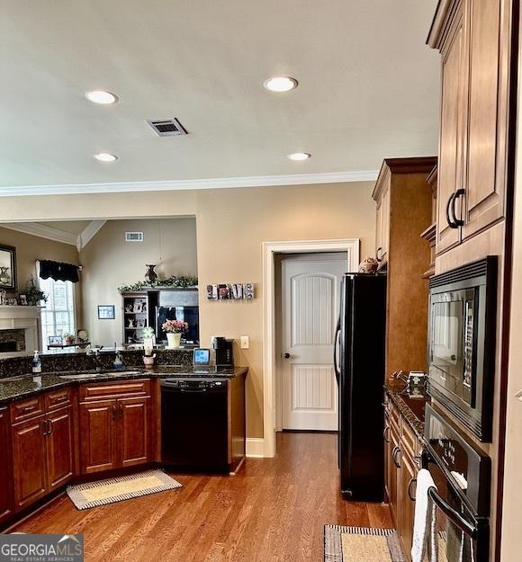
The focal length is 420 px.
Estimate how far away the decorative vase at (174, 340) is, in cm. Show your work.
Opposite edges: (173, 332), (173, 349)
Actual span ≈ 17.2 cm
Span in the image = 349 - 332 = 17 px
Depth = focal length * actual span / span in the image = 420 * 17.2 / 17 = 424.9 cm
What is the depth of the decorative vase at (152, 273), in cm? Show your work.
Opposite edges: (151, 264), (151, 283)
Actual span ≈ 36.1 cm
Span in the image = 283 - 264 = 19 px
Depth = focal length * actual span / span in the image = 420 * 36.1 / 19 = 798.0 cm
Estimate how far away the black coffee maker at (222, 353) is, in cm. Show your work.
Opposite edges: (222, 336), (222, 367)
Actual span ≈ 28.9 cm
Span in the image = 367 - 336 = 31 px
Depth = focal length * actual span / span in the image = 420 * 28.9 / 31 = 391.5 cm
